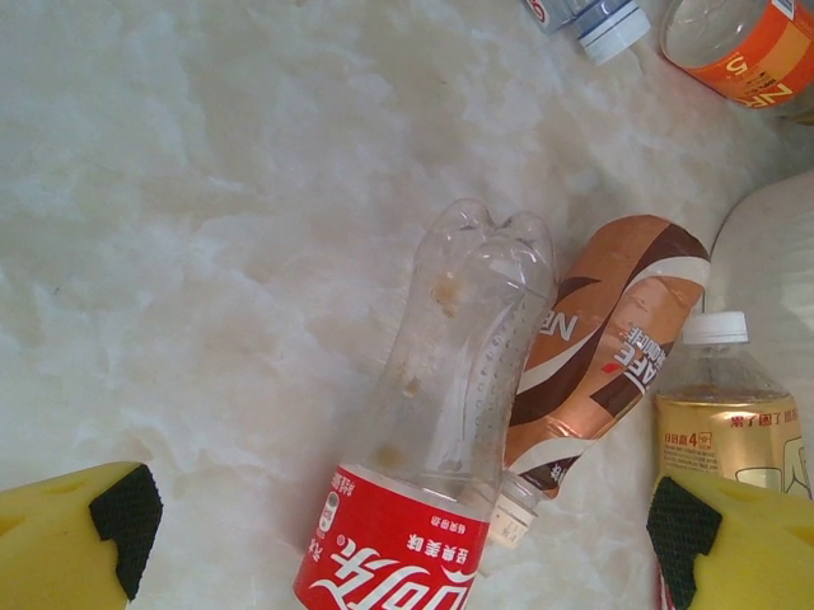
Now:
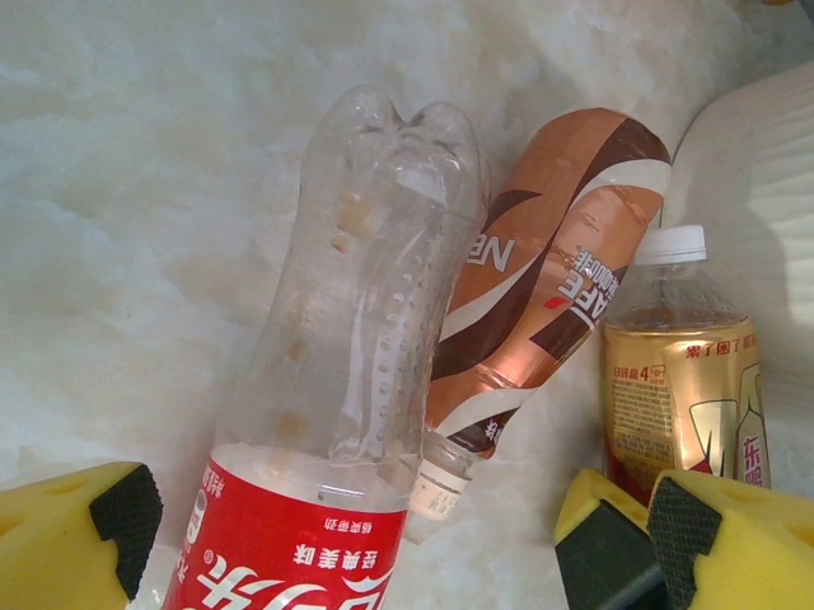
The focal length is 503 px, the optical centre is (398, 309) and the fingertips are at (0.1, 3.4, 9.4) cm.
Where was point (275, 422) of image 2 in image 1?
[393, 442]
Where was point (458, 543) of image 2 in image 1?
[521, 583]
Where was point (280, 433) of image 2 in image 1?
[397, 450]
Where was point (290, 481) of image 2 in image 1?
[405, 485]
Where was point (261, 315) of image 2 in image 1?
[374, 365]
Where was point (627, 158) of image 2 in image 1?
[671, 255]
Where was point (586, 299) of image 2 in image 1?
[638, 366]
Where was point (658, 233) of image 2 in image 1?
[702, 317]
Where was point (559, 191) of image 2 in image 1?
[615, 279]
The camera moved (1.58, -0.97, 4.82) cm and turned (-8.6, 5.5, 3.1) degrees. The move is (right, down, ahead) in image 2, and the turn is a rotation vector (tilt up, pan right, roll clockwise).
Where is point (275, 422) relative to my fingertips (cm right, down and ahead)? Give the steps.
Match in image 1: (393, 442)
Lens distortion: small
Without the rotation = (393, 442) rotated by (8.6, -5.5, -3.1) degrees = (350, 366)
Shift in x = 350 − 275 = 75 px
Pixels from centre = 350 − 398 = -48 px
Depth = (focal length × move right − pixels from centre × move ahead) / shift = (503 × 1.58 − (-48) × 4.82) / 75 = (794.74 − (-231.36)) / 75 = 1026.1 / 75 = 13.7 cm
Right of the camera = (x − centre x) × depth / focal length = (275 − 398) × 13.7 / 503 = -3.4 cm
Down from the camera = (y − centre y) × depth / focal length = (422 − 309) × 13.7 / 503 = 3.1 cm
Offset = (right, down, depth) − fingertips = (-3.4, 3.1, 13.7) − (0.1, 3.4, 9.4) = (-3.5, -0.3, 4.3) cm
Would the fingertips close on that exact spot? no
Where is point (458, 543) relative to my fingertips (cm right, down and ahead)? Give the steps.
Match in image 1: (521, 583)
Lens distortion: small
Without the rotation = (521, 583) rotated by (8.6, -5.5, -3.1) degrees = (476, 483)
Shift in y = 483 − 543 = -60 px
Pixels from centre = 483 − 309 = 174 px
Depth = (focal length × move down − pixels from centre × move ahead) / shift = (503 × (-0.97) − 174 × 4.82) / (-60) = (-487.91 − 838.68) / (-60) = -1326.59 / (-60) = 22.1 cm
Right of the camera = (x − centre x) × depth / focal length = (458 − 398) × 22.1 / 503 = 2.6 cm
Down from the camera = (y − centre y) × depth / focal length = (543 − 309) × 22.1 / 503 = 10.3 cm
Offset = (right, down, depth) − fingertips = (2.6, 10.3, 22.1) − (0.1, 3.4, 9.4) = (2.5, 6.9, 12.7) cm
Would the fingertips close on that exact spot? no
